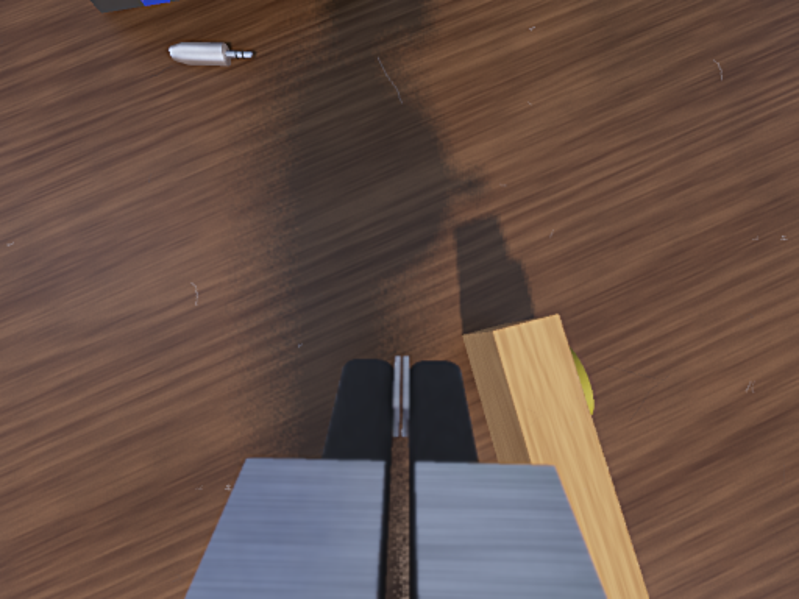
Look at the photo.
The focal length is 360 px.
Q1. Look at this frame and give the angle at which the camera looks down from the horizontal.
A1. Around 83°

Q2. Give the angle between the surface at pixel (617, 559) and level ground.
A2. Around 0°

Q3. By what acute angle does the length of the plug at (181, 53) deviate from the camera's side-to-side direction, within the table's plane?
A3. Around 2°

